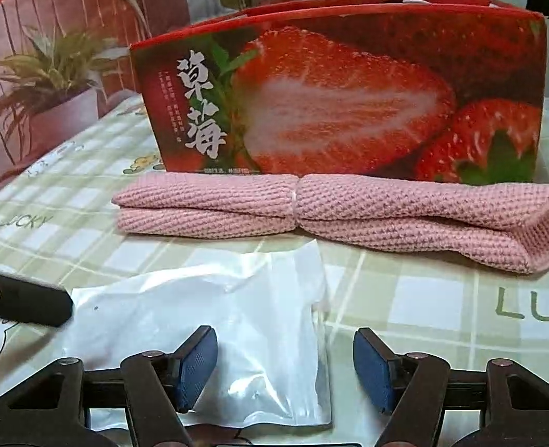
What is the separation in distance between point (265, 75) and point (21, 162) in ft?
1.794

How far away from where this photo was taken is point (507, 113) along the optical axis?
0.676 ft

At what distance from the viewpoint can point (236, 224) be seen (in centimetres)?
24.7

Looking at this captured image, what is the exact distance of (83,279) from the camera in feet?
0.817

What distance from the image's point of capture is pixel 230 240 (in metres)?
0.255

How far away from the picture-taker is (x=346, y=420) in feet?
0.455

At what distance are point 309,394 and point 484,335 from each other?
85 mm

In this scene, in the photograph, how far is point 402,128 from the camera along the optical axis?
0.243 meters

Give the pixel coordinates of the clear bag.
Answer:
(221, 320)

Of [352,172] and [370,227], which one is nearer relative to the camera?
[370,227]

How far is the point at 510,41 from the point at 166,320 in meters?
0.251

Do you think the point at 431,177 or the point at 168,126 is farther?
the point at 168,126

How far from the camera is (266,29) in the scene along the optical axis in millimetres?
236

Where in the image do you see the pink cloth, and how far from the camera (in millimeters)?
(356,210), 215 millimeters

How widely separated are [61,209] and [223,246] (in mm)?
214

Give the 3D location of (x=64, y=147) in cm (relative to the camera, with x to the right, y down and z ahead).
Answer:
(-32.8, -12.2, 53.9)

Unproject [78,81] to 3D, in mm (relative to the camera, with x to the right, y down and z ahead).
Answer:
(-361, -266, 619)

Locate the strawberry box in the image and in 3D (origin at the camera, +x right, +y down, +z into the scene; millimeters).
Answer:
[346,101], at (47, -81, 247)

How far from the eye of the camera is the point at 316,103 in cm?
25.6

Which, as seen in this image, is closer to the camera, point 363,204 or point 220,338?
point 220,338
